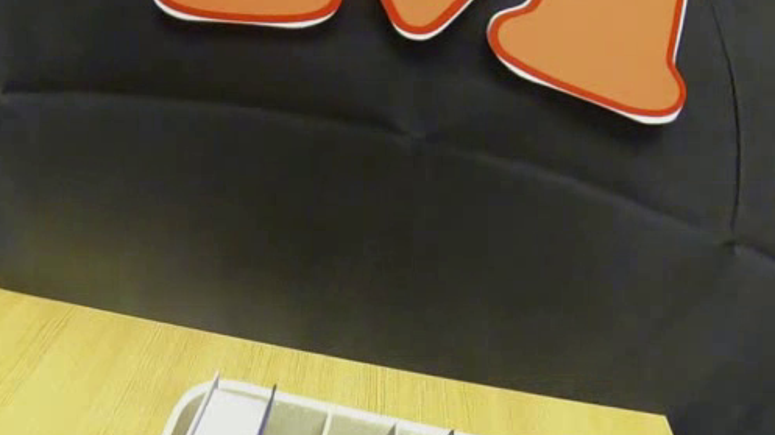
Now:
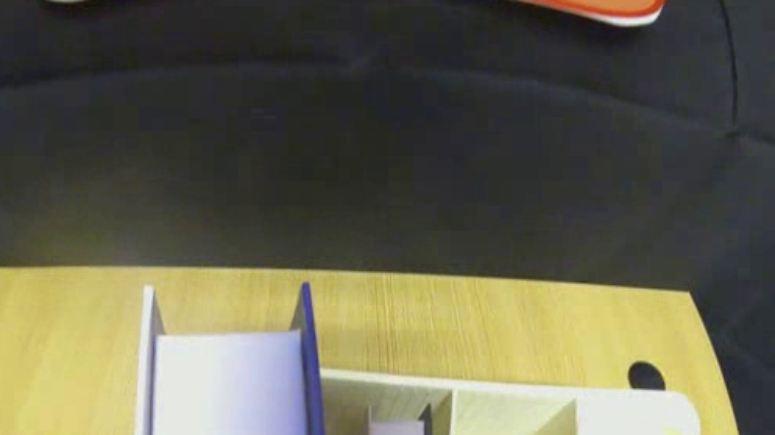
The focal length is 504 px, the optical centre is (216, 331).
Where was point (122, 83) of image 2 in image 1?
[196, 115]
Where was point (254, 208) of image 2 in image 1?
[277, 268]
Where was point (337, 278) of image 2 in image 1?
[334, 364]
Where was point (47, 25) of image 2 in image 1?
[154, 39]
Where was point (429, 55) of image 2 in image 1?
[475, 138]
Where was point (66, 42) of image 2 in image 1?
[163, 60]
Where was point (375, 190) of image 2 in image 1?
[395, 267]
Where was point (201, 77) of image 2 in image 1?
[271, 124]
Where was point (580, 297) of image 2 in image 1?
[564, 405]
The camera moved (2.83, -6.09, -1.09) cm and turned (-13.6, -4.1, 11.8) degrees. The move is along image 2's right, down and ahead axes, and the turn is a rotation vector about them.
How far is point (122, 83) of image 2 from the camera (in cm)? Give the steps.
Match in image 1: (196, 115)
Lens distortion: too large to triangulate
Estimated depth: about 31.0 cm
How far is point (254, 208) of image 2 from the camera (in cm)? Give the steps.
Match in image 1: (277, 268)
Lens distortion: too large to triangulate
Estimated depth: about 44.5 cm
